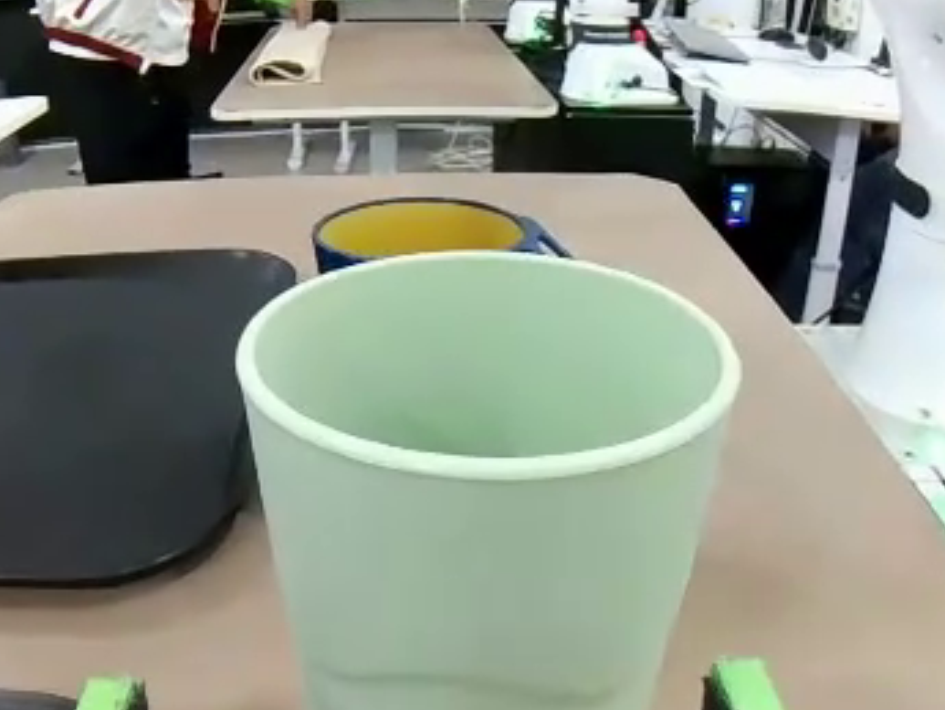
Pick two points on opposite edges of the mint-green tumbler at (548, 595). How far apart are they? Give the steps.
Physical size ≈ 7.2 cm
Edges: (296, 644), (691, 568)
Apparent size = √((691 − 296)² + (644 − 568)²) = 402 px
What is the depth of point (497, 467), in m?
0.135
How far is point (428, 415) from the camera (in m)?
0.217
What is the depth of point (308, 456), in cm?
14.5
